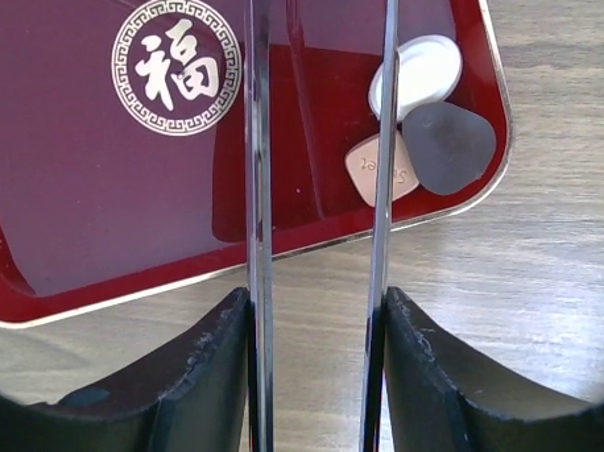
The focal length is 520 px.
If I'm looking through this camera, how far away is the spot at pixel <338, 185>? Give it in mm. 209 mm
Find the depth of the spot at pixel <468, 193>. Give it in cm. 18.5 cm
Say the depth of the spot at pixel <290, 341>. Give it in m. 0.227 m
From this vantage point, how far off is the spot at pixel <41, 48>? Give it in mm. 221 mm
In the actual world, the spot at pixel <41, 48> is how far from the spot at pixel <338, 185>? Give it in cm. 13.7 cm
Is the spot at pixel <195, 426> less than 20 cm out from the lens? yes
